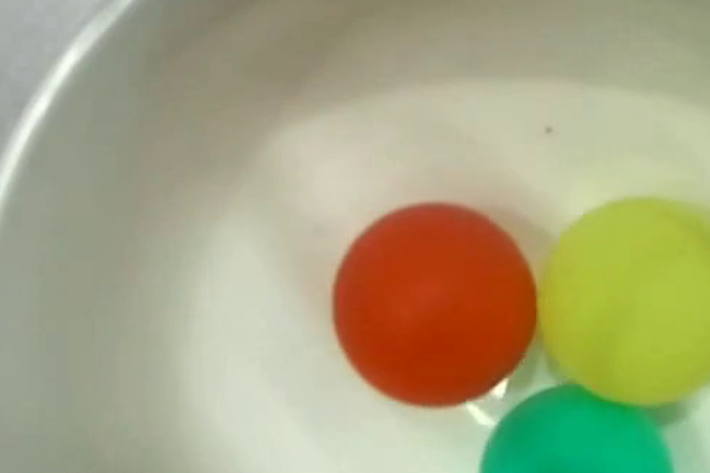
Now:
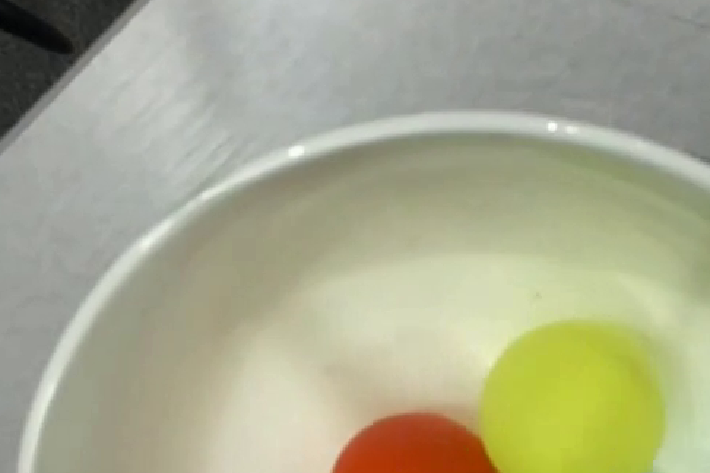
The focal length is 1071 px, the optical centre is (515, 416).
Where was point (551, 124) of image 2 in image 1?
out of view
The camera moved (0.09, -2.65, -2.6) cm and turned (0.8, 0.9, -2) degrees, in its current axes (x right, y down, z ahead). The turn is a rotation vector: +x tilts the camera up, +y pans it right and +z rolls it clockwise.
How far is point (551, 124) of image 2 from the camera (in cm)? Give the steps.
In image 1: out of view, so can't triangulate
Depth ≈ 16.7 cm
